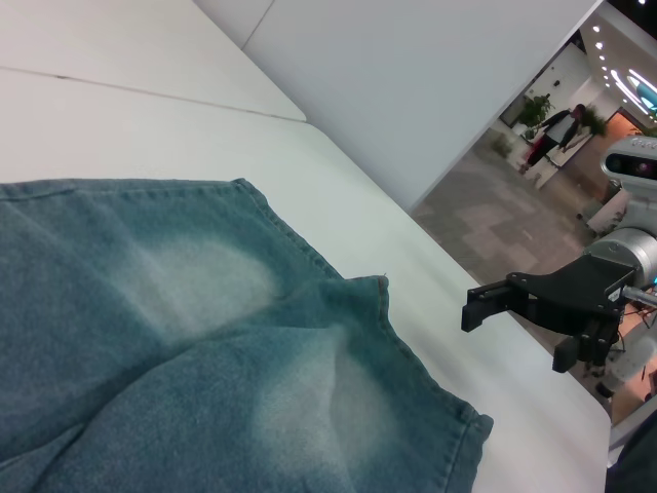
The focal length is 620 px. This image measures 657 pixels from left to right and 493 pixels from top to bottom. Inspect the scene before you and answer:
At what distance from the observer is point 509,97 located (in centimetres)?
87.0

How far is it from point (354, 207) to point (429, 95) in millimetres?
252

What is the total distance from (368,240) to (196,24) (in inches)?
19.05

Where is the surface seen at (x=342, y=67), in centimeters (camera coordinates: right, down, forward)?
(3.2, -28.2, 96.9)

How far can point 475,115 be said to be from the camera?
0.892m

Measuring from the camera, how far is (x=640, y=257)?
1.750ft

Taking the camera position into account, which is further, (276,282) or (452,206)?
(452,206)

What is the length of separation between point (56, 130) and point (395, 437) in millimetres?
331

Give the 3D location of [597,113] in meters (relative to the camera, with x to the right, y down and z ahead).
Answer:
(2.464, -1.215, 5.632)

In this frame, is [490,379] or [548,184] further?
[548,184]

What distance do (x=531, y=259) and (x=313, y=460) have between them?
4425mm

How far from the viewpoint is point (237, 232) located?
1.704ft

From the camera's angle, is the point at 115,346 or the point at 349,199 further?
the point at 349,199

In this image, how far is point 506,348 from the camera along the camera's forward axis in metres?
0.732

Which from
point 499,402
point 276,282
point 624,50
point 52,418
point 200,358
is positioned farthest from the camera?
point 624,50

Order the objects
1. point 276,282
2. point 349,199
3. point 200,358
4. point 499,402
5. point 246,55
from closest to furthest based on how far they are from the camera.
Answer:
point 200,358
point 276,282
point 499,402
point 349,199
point 246,55

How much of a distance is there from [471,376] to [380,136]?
46.0 cm

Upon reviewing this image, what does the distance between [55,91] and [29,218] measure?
189 millimetres

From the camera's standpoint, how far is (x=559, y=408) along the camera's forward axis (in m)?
0.691

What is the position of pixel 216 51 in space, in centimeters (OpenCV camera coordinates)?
(-15.3, -28.8, 91.5)

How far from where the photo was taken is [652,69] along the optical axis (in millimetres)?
5083

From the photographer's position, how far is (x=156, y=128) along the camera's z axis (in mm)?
581

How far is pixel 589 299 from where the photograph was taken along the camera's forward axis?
18.89 inches
